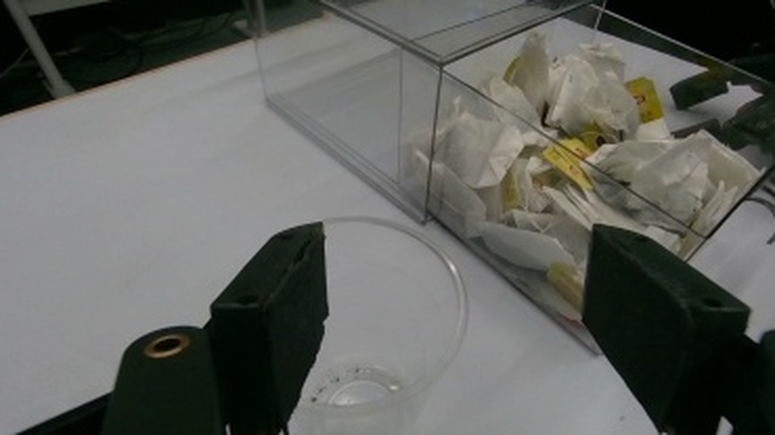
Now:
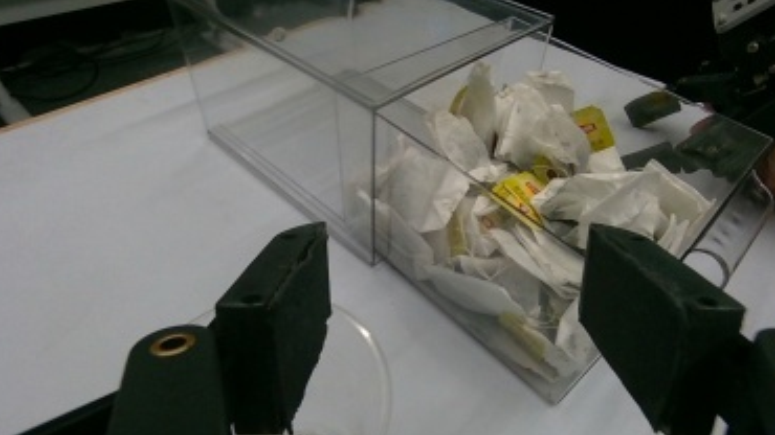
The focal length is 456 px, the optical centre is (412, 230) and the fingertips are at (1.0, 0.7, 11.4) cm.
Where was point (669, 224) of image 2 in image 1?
[717, 190]
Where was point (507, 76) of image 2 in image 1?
[558, 49]
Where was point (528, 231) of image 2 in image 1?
[579, 190]
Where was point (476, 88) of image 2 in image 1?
[529, 59]
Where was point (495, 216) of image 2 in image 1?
[544, 178]
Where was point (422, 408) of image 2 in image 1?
[471, 354]
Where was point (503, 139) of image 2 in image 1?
[555, 106]
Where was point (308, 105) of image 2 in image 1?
[366, 76]
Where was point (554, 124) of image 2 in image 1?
[606, 91]
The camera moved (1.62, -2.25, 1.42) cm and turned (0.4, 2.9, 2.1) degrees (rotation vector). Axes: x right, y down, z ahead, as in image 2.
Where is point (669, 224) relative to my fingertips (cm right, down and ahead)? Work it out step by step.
Same point in image 1: (717, 190)
Lens distortion: small
Without the rotation = (717, 190) rotated by (-0.4, -2.9, -2.1) degrees = (683, 184)
Parallax in y = 184 - 224 = -40 px
Pixels from centre = 184 - 230 = -46 px
Depth = (focal length * move down - pixels from centre * move ahead) / parallax = (456 * (-2.25) - (-46) * 1.42) / (-40) = (-1026 - (-65.32)) / (-40) = -960.68 / (-40) = 24.0 cm
Right of the camera = (x - centre x) * depth / focal length = (669 - 412) * 24.0 / 456 = 13.5 cm
Down from the camera = (y - centre y) * depth / focal length = (224 - 230) * 24.0 / 456 = -0.3 cm
From the fingertips = (right, down, depth) - fingertips = (13.5, -0.3, 24.0) - (1.0, 0.7, 11.4) = (12.5, -1.0, 12.6) cm
Between the fingers? no
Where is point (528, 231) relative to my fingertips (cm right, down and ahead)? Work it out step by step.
Same point in image 1: (579, 190)
Lens distortion: small
Without the rotation = (579, 190) rotated by (-0.4, -2.9, -2.1) degrees = (552, 188)
Parallax in y = 188 - 231 = -43 px
Pixels from centre = 188 - 230 = -42 px
Depth = (focal length * move down - pixels from centre * move ahead) / parallax = (456 * (-2.25) - (-42) * 1.42) / (-43) = (-1026 - (-59.64)) / (-43) = -966.36 / (-43) = 22.5 cm
Right of the camera = (x - centre x) * depth / focal length = (528 - 412) * 22.5 / 456 = 5.7 cm
Down from the camera = (y - centre y) * depth / focal length = (231 - 230) * 22.5 / 456 = 0.0 cm
From the fingertips = (right, down, depth) - fingertips = (5.7, 0.0, 22.5) - (1.0, 0.7, 11.4) = (4.7, -0.7, 11.1) cm
Between the fingers? no
